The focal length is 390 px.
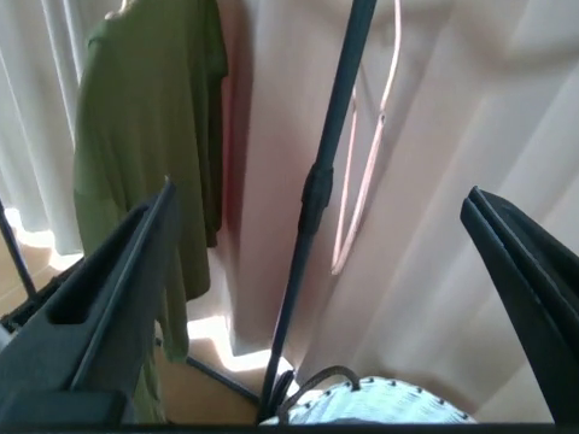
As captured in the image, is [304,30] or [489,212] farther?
[304,30]

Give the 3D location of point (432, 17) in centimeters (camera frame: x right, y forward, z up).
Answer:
(17.2, 46.4, 23.9)

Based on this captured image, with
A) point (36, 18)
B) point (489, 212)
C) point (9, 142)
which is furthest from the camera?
point (9, 142)

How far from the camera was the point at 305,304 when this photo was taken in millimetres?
899

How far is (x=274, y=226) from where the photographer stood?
2.486ft

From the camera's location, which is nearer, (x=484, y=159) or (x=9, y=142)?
(x=484, y=159)

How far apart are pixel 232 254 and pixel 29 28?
0.586 m

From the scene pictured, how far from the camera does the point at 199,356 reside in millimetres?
1077

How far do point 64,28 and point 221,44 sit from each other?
1.106ft

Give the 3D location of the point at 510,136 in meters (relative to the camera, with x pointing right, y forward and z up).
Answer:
(0.291, 0.506, 0.105)

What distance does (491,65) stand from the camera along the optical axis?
18.32 inches

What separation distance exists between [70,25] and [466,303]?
87.8 centimetres

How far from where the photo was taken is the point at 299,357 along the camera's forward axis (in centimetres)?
106.1

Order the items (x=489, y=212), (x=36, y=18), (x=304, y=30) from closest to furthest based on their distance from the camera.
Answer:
(x=489, y=212) < (x=304, y=30) < (x=36, y=18)

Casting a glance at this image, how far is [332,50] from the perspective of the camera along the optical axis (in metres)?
0.527

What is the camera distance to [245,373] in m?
1.084

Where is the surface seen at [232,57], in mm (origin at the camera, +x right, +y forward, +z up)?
(-87, 599, 244)

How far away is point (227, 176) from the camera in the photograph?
0.740 m

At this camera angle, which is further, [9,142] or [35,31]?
[9,142]

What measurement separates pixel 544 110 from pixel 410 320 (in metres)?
0.478

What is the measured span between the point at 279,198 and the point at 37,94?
23.54 inches

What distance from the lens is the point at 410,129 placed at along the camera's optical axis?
55.2 centimetres

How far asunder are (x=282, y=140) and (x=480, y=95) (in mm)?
294
